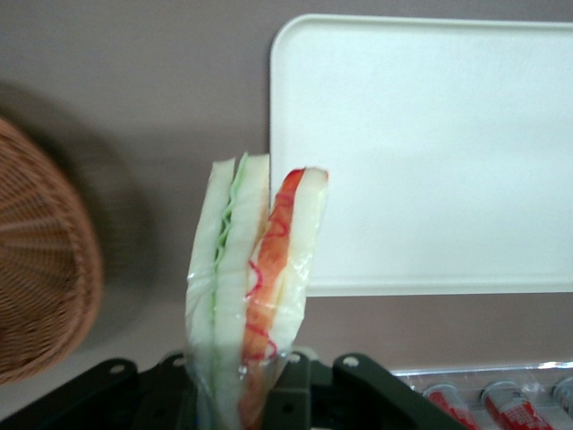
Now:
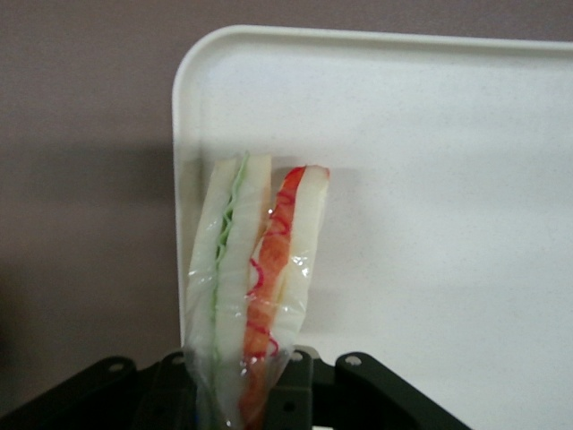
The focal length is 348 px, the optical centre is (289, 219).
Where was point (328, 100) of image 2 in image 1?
[356, 57]
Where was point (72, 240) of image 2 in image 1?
[198, 152]
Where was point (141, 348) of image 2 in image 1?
hidden
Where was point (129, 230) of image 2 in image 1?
[234, 143]
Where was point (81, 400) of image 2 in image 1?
on the gripper
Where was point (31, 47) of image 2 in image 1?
[179, 29]
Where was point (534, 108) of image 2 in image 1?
[470, 59]
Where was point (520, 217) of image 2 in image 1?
[464, 123]
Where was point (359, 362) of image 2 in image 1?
on the gripper
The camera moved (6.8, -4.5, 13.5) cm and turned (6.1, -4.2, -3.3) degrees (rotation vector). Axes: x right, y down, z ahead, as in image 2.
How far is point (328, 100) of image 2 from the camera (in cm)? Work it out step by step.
Match in image 1: (356, 57)
Lens distortion: small
Without the rotation = (356, 57) rotated by (-6.1, 4.2, 3.3) degrees = (387, 102)
Shift in x = 387 - 328 = 59 px
Pixels from centre = 387 - 289 = 98 px
Depth = (focal length * move right - pixels from centre * move ahead) / shift = (348 * 6.8 - 98 * 13.5) / 59 = (2366.4 - 1323) / 59 = 1043.4 / 59 = 17.7 cm
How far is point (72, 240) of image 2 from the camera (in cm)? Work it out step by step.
Match in image 1: (198, 152)
Lens distortion: small
Without the rotation = (198, 152) rotated by (-6.1, 4.2, 3.3) degrees = (229, 186)
Shift in x = 229 - 72 = 157 px
Pixels from centre = 229 - 289 = -60 px
Depth = (focal length * move right - pixels from centre * move ahead) / shift = (348 * 6.8 - (-60) * 13.5) / 157 = (2366.4 - (-810)) / 157 = 3176.4 / 157 = 20.2 cm
